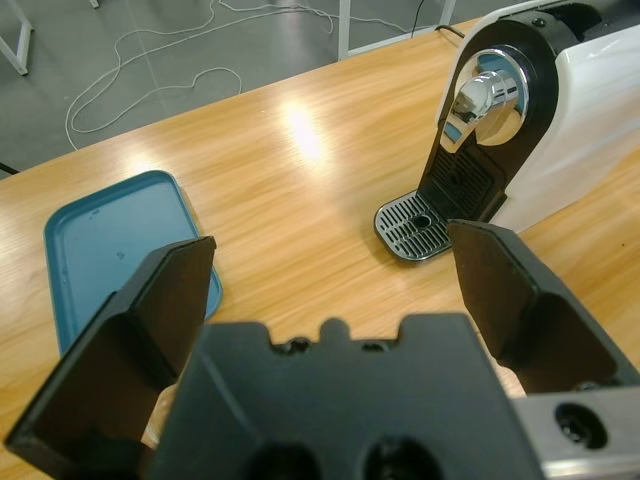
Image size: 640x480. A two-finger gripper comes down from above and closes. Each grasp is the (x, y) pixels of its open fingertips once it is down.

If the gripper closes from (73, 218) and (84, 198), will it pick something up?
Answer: No

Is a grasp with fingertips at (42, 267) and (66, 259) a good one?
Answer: Yes

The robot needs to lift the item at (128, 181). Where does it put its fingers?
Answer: [[31, 261], [78, 253]]

